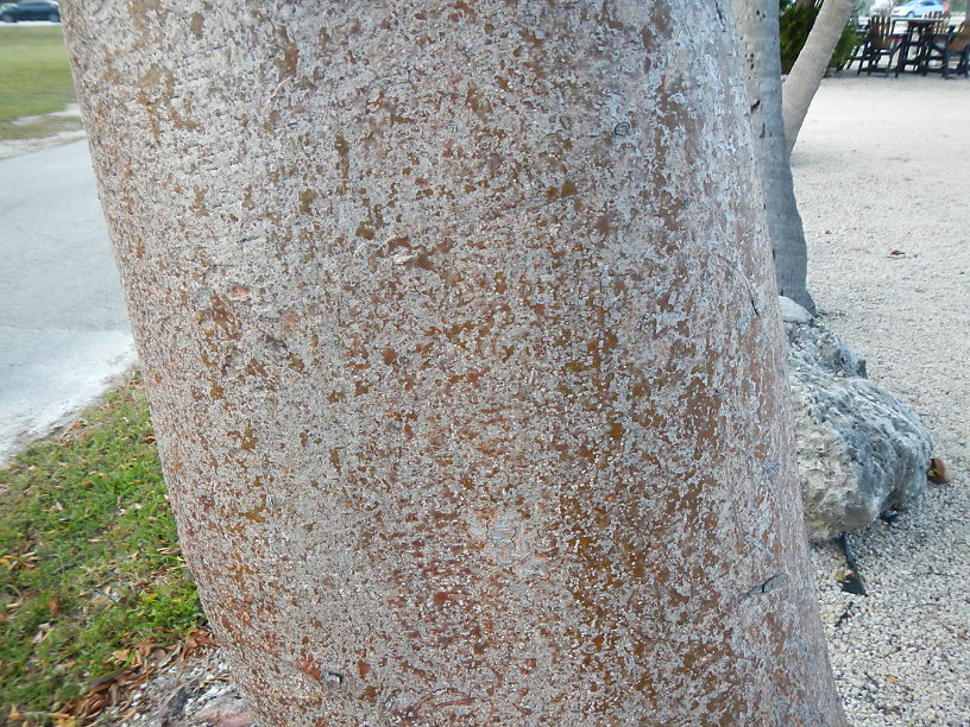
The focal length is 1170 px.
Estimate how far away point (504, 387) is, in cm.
138.6
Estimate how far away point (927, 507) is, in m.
2.74
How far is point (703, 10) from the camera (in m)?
1.41
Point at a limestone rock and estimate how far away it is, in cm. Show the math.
Location: (849, 434)
Edge pixels: (785, 298), (875, 517)
Span in the image = √((875 - 785)² + (517 - 298)²) = 237 px
Actual span ≈ 52.0 cm
Distance from the camera = focal length × actual span / span in the image = 1170 × 52.0 / 237 = 256.7 cm
